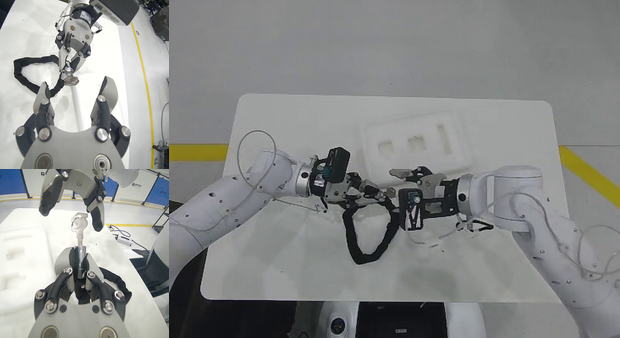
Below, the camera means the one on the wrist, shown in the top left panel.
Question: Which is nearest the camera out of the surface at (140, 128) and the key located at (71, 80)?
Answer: The key located at (71, 80)

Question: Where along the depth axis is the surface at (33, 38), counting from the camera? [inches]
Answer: 10.8 in

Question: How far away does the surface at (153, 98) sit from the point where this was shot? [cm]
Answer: 163.8 cm

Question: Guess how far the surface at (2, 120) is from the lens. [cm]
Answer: 19.8 cm

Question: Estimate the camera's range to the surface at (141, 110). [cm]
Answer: 140.1 cm

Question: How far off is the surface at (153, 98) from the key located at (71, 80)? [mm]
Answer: 2092 mm

